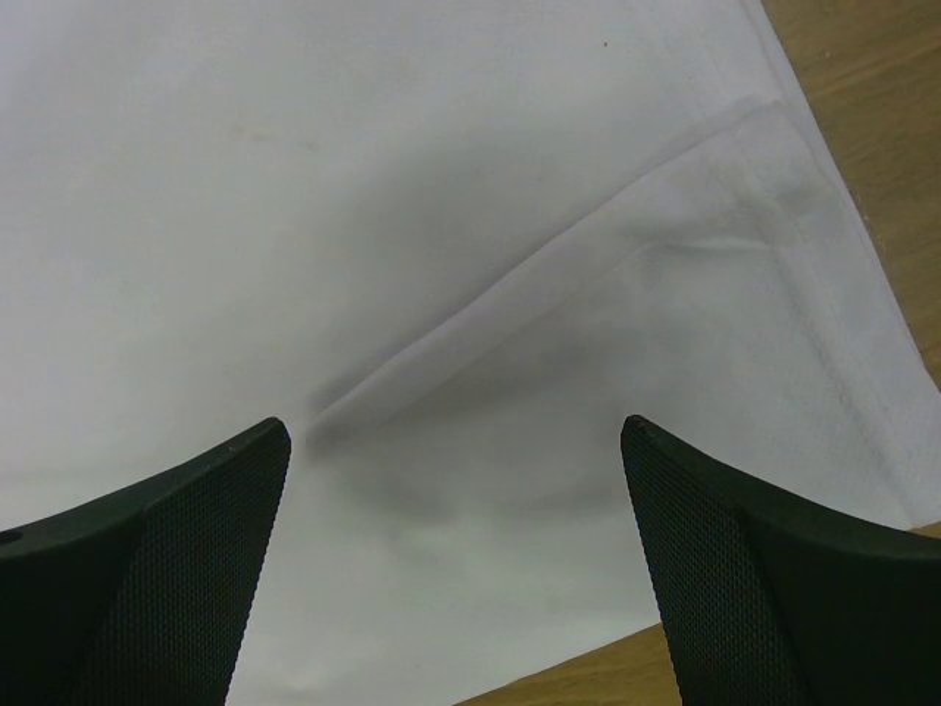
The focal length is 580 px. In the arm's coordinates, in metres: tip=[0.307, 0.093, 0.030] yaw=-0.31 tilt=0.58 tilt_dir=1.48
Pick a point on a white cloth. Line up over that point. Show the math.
White cloth: pixel (485, 221)
Where the gripper would land: (462, 406)
Gap right in the picture ≈ 0.008 m
Gap up in the picture ≈ 0.052 m
Picture right, in the arm's axes = (cos(yaw), sin(yaw)) = (cos(-0.31), sin(-0.31)) = (0.952, -0.305)
Picture up, in the arm's axes = (-sin(yaw), cos(yaw)) = (0.305, 0.952)
Move = gap right × picture right + gap up × picture up = 0.008 × (0.952, -0.305) + 0.052 × (0.305, 0.952) = (0.023, 0.047) m
Target = tip + move = (0.307, 0.093) + (0.023, 0.047) = (0.330, 0.140) m
Distance to move = √(0.023² + 0.047²) = 0.052 m
Lined up to begin with (within 0.02 m)? 0.052 ≥ 0.02, so no
